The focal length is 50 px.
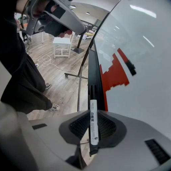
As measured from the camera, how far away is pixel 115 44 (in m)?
0.123

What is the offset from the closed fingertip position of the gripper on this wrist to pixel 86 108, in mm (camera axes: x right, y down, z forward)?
(4, 378, 788)

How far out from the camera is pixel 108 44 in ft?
0.544

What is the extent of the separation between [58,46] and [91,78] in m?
2.078

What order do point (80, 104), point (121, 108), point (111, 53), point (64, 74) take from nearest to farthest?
point (121, 108) → point (111, 53) → point (80, 104) → point (64, 74)

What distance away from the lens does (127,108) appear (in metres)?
0.068

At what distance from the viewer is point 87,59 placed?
159.4 centimetres

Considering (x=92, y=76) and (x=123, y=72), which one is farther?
(x=92, y=76)

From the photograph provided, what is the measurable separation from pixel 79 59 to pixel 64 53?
485 mm

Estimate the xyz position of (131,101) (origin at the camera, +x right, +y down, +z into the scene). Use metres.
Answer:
(0.079, 0.028, 0.063)

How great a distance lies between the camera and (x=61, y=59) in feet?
4.047

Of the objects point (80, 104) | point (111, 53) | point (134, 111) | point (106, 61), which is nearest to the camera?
point (134, 111)

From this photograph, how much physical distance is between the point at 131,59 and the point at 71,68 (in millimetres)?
1283

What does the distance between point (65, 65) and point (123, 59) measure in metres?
1.326

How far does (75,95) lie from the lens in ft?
3.170

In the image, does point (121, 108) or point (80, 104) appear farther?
point (80, 104)

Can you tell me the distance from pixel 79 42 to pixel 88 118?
2.011 m

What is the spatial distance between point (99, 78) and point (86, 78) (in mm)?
955

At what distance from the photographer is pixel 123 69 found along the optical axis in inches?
3.65

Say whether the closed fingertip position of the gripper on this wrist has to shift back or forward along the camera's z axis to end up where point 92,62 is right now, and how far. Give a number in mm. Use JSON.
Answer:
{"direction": "forward", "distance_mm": 105}

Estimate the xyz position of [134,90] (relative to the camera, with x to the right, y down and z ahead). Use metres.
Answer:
(0.083, 0.009, 0.064)

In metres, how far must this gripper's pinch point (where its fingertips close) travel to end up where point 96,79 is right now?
0.106

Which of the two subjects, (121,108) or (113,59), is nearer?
(121,108)

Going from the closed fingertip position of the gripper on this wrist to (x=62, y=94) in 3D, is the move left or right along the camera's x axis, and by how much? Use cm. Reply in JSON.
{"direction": "left", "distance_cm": 43.5}

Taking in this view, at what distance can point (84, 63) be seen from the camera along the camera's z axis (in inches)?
56.73

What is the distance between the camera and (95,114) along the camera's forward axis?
0.350ft

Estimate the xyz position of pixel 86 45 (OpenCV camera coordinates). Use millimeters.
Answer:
(-32, -1849, 2023)
